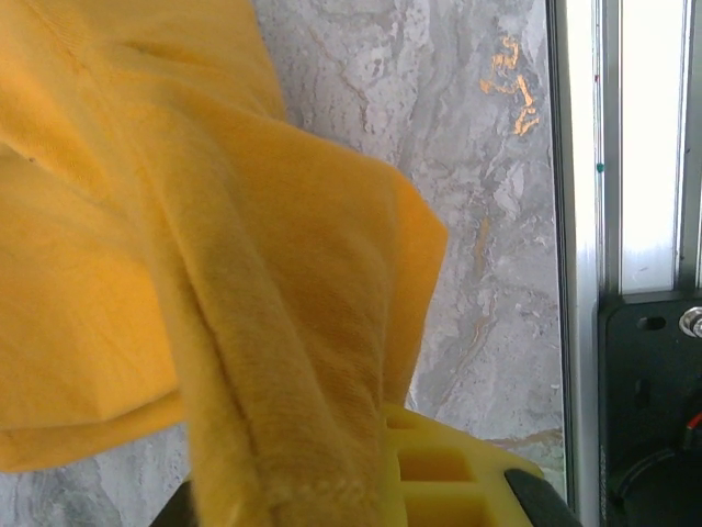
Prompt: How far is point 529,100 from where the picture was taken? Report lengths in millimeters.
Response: about 168 mm

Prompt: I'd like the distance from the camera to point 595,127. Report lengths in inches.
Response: about 6.6 in

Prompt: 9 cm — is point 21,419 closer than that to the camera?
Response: no

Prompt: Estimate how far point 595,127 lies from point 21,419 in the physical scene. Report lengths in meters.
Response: about 0.305 m

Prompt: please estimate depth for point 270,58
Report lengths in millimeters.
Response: about 178 mm

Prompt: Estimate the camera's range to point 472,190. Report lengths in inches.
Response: about 7.2 in

